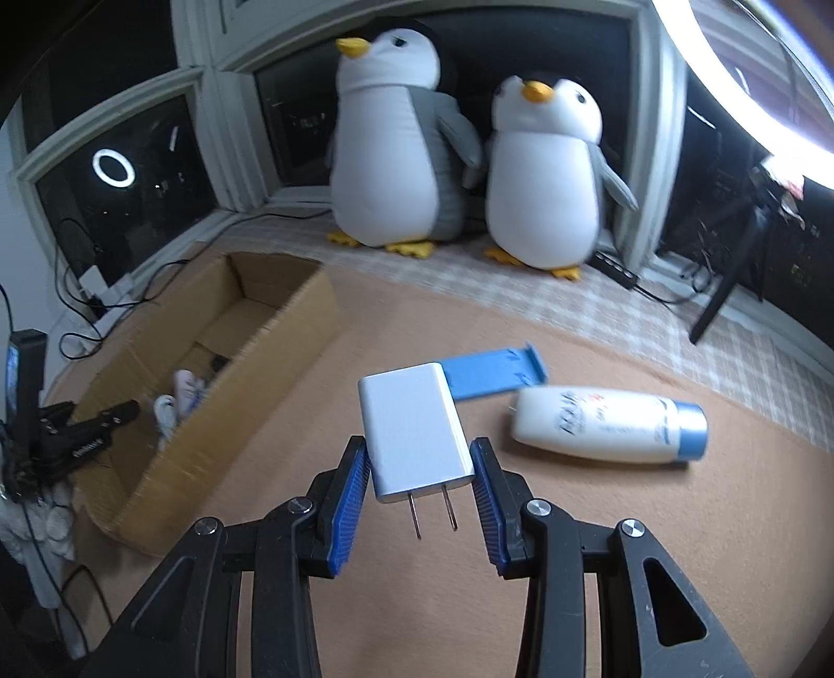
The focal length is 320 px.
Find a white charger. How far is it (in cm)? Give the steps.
Location: (418, 450)
Endpoints: (370, 462), (466, 441)
Apparent span = sqrt((466 - 370)^2 + (462 - 441)^2) = 98 px
Real span: about 3.4 cm
Distance from the camera = focal length * real span / apparent span = 320 * 3.4 / 98 = 11.1 cm
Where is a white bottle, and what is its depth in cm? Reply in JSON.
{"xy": [568, 420], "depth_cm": 17.3}
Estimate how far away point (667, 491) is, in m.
0.15
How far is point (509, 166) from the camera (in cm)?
25.1
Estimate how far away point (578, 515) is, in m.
0.16
